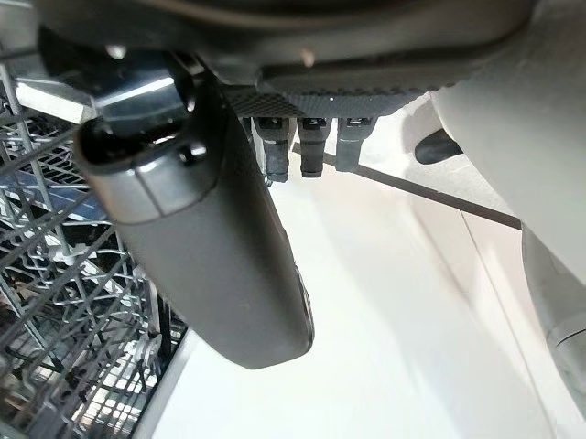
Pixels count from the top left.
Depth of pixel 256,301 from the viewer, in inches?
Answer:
2.5 in
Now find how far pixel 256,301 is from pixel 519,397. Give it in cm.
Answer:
46.8 cm
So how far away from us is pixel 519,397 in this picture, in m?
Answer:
0.360 m
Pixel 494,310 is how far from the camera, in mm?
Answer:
477 mm
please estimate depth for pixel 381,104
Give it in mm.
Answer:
72 mm
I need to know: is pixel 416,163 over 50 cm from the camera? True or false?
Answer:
True
